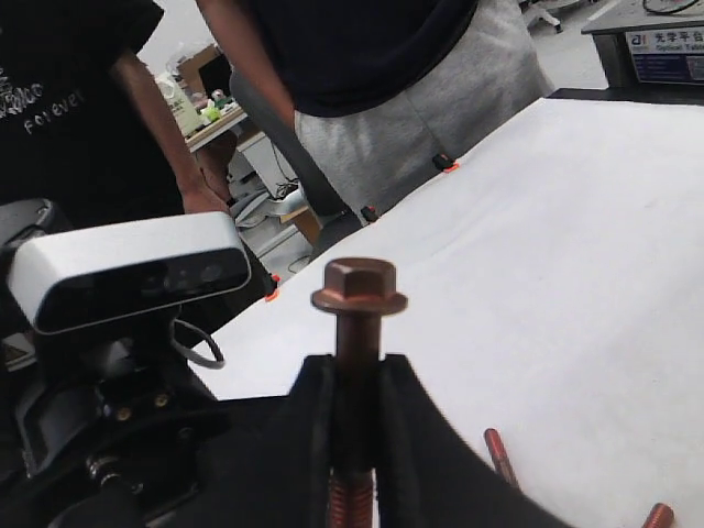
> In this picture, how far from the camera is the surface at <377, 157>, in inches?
32.2 inches
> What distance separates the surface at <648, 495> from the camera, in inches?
10.6 inches
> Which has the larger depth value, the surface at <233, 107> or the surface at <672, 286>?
The surface at <233, 107>
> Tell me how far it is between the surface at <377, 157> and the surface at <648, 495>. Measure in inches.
24.1 inches
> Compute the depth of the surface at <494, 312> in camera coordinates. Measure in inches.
17.4 inches
